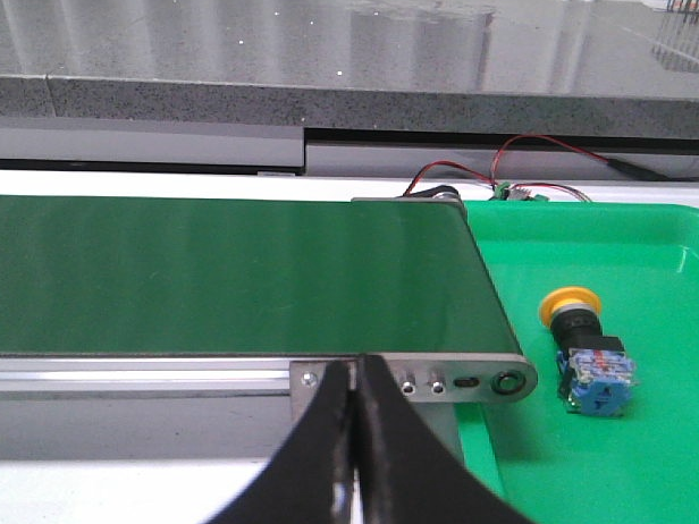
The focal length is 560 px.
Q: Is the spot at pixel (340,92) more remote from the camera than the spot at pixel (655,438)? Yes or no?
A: yes
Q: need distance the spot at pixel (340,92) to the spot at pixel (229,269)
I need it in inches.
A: 10.6
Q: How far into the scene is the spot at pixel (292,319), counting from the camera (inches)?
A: 11.0
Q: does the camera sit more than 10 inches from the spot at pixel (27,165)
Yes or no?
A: yes
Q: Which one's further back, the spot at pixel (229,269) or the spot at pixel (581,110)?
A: spot at pixel (581,110)
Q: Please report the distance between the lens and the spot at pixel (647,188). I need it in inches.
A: 22.4
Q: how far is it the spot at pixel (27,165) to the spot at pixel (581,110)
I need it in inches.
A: 21.4
